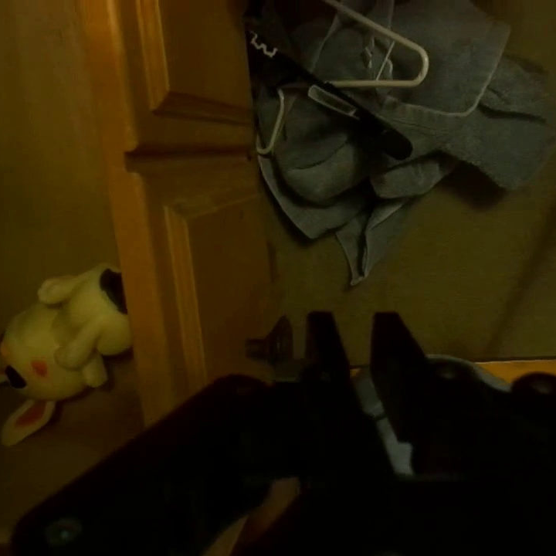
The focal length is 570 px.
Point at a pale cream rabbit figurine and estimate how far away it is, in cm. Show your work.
Location: (70, 329)
Endpoints: (27, 310), (83, 390)
Size in the image = √((83 − 27)² + (390 − 310)²) = 98 px
Physical size ≈ 5.6 cm
Distance from the camera = focal length × physical size ÷ size in the image = 570 × 5.6 ÷ 98 = 32.6 cm
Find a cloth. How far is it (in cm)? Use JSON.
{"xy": [479, 116], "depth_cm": 69.1}
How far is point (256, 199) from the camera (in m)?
0.301
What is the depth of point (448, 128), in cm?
69.2
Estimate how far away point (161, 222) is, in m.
0.205
